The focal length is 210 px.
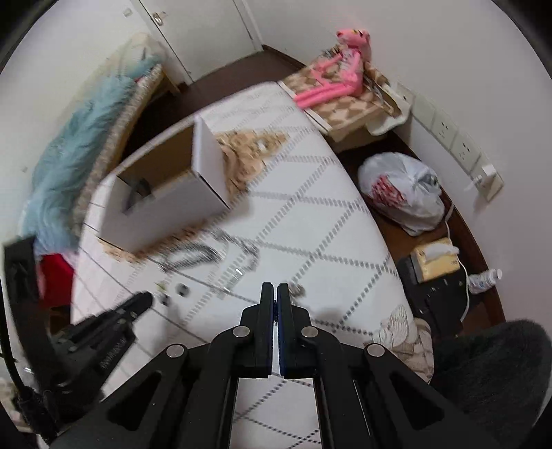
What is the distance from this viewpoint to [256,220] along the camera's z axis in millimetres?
231

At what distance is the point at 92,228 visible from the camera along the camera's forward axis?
36.5cm

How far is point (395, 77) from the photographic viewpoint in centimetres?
46.6

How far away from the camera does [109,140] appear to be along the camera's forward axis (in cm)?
67.8

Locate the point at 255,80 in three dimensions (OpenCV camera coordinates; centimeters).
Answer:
(-15.0, -120.7, 134.8)

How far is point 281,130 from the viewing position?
0.935ft

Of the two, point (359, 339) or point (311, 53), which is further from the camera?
point (311, 53)

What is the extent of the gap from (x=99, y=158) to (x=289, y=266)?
35.44 inches

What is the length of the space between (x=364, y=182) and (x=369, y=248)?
503 mm

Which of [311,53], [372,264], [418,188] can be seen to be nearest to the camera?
[372,264]

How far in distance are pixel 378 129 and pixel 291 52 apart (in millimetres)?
1240

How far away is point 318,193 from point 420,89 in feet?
1.84

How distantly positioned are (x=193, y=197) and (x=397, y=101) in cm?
68.3

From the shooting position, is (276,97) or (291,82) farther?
(291,82)

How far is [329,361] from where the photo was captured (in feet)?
0.20

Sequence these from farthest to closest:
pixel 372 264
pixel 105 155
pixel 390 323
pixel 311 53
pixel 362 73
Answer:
1. pixel 311 53
2. pixel 105 155
3. pixel 362 73
4. pixel 372 264
5. pixel 390 323

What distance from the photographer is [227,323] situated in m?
0.19

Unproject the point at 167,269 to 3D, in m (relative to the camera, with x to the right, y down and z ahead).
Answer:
(-0.135, 0.043, 0.243)

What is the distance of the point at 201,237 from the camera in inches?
9.67

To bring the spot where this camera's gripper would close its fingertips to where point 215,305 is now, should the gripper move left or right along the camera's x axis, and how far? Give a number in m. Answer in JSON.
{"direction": "left", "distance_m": 0.061}

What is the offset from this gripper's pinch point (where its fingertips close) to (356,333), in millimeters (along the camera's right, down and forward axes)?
(68, 46, 27)

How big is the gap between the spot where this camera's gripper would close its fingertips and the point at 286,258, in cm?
7.6

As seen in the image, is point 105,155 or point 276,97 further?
point 105,155

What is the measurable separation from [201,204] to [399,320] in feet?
0.75

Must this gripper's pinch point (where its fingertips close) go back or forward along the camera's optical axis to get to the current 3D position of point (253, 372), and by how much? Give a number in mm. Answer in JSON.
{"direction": "back", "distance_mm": 62}

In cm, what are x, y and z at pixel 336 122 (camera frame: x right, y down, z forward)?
(19.6, -35.3, 58.4)

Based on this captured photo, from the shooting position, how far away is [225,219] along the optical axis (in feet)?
0.81
